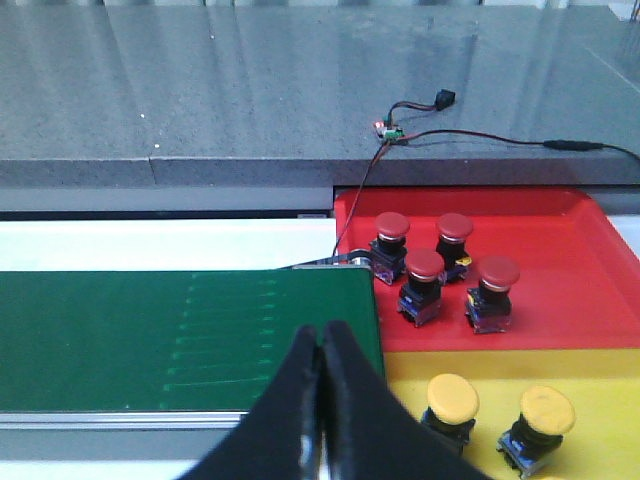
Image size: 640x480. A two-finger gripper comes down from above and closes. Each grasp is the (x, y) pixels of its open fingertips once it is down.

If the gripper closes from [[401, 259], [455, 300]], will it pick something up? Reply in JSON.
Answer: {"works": true}

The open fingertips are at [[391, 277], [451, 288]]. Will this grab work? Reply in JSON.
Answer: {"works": true}

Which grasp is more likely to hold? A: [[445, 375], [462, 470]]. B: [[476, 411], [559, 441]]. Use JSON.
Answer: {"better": "A", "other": "finger_hits_object"}

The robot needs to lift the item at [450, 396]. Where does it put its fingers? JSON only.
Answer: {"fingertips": [[409, 403], [487, 434]]}

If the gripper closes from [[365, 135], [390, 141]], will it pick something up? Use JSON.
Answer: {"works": false, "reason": "finger_hits_object"}

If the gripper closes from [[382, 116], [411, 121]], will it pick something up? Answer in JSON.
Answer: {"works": true}

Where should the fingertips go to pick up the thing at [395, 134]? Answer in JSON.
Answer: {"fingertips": [[379, 118], [404, 124]]}

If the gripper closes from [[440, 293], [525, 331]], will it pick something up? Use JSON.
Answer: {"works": false, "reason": "slips"}

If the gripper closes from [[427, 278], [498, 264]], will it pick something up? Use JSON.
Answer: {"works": false, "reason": "slips"}

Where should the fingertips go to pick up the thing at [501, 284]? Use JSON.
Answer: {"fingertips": [[462, 282], [523, 300]]}

